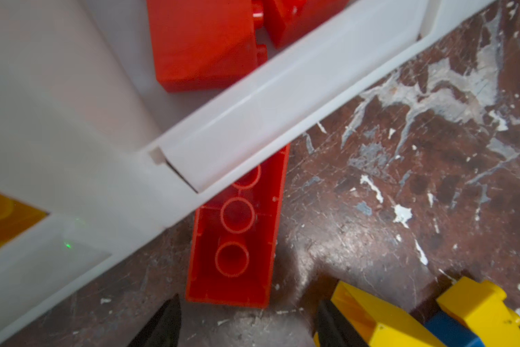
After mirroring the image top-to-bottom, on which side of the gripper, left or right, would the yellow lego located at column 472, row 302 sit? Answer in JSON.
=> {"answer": "right"}
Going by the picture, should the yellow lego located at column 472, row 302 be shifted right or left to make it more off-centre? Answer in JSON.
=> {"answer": "right"}
